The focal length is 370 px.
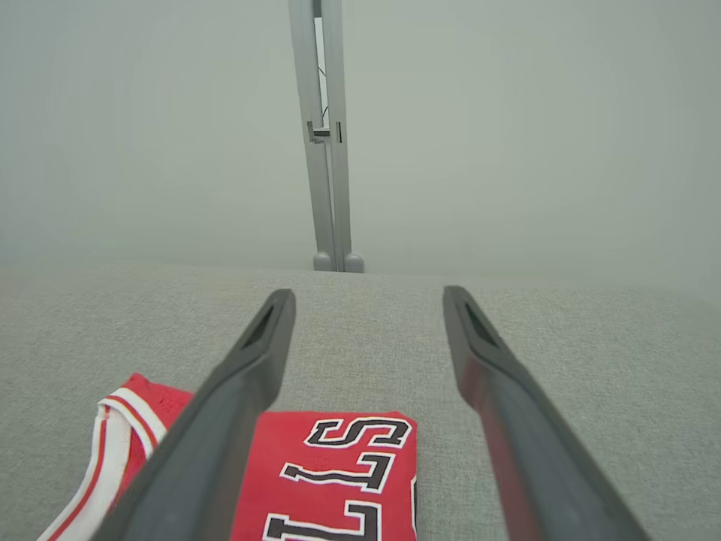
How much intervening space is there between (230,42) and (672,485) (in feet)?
2.507

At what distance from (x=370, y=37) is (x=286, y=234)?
0.394 meters

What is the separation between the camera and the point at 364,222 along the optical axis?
738 mm

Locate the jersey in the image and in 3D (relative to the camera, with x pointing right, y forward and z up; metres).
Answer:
(325, 473), at (-0.021, 0.220, -0.122)

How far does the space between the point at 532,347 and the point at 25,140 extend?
1.032 m

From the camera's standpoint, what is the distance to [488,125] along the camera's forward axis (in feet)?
2.002

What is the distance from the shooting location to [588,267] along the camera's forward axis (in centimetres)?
71.3

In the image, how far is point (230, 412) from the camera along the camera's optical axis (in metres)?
0.069

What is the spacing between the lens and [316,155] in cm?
68.2

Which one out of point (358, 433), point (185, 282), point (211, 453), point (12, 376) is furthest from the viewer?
point (185, 282)

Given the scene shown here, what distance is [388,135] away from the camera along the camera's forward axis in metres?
0.644

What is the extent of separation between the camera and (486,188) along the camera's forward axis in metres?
0.665

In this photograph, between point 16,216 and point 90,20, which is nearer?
point 90,20

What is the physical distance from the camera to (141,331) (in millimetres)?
374

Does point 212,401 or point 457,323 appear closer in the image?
point 212,401

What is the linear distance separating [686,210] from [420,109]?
496 mm

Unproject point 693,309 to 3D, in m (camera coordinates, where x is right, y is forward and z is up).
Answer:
(0.381, 0.417, -0.044)

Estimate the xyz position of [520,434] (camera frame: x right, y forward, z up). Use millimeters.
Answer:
(29, 67, -30)
